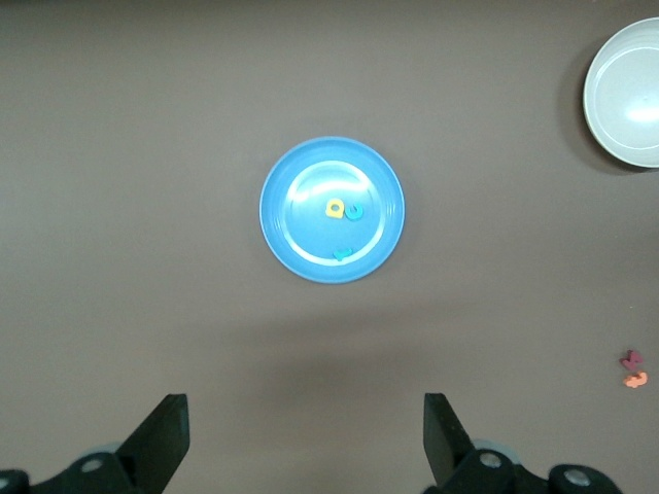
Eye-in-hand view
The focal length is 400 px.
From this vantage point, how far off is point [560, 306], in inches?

Estimated at 22.7 inches.

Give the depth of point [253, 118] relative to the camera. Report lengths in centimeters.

About 55.7 centimeters from the camera.

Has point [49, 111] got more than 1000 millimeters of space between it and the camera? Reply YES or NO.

NO

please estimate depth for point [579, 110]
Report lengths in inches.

It's roughly 22.0 inches from the lens.

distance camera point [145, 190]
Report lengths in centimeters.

Depth: 56.3 centimeters.

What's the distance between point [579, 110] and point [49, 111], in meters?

Just about 0.746 meters.

